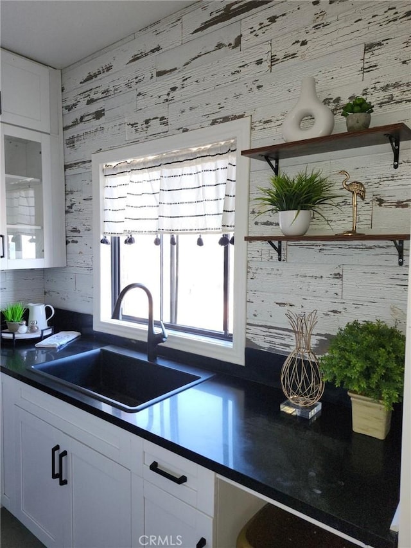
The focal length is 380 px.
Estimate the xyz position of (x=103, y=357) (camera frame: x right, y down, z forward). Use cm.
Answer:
(-60, 49, 222)

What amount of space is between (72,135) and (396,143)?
79.4 inches

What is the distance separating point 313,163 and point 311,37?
495mm

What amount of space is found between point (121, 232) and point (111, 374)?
0.84 metres

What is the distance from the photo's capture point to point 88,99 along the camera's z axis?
240cm

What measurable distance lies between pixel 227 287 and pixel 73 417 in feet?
3.13

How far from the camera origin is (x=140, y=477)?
1.32 meters

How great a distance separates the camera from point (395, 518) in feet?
2.85

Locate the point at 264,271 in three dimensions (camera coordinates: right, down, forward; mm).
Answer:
(263, -11, 1691)

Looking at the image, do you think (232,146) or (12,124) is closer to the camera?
(232,146)

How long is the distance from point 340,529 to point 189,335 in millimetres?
1295

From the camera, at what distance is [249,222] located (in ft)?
5.69

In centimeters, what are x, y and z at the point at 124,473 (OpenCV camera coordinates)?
(-29, 72, 138)

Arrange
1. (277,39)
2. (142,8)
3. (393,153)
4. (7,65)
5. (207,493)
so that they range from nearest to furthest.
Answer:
(207,493), (393,153), (277,39), (142,8), (7,65)

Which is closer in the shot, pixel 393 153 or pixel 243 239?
pixel 393 153

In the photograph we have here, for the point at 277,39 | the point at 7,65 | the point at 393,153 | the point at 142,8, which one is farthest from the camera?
the point at 7,65

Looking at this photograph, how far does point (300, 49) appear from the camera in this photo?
154 centimetres

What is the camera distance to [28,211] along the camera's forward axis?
2.44 meters

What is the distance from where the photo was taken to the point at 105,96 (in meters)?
2.30

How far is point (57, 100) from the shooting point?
255 centimetres

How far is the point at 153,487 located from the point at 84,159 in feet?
6.49

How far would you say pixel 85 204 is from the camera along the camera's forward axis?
249cm

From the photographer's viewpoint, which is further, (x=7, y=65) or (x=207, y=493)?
(x=7, y=65)
